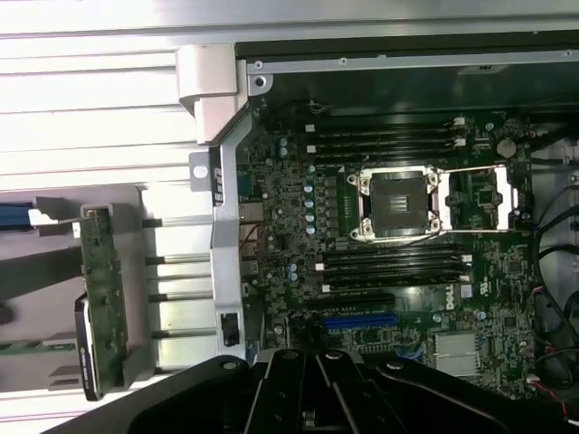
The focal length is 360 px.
- Work out how much farther point <100, 112> lies from the camera than point <515, 73> does.
- approx. 125 millimeters
- Estimate how far from the lens point <549, 198> is.
- approx. 371 millimeters
- Give the 3D distance separating point <498, 115> and point <282, 53>.
- approx. 269 millimeters
- How far is point <415, 149> from where the picture was taken?
- approx. 358 millimeters
- which is nearer, point <119, 413> or point <282, 53>
- point <119, 413>
- Where along the depth axis is point <498, 115>, counting from the camera?
- approx. 362 millimeters
- Straight-line distance, point <515, 73> to point <100, 112>?
- approx. 375 millimeters
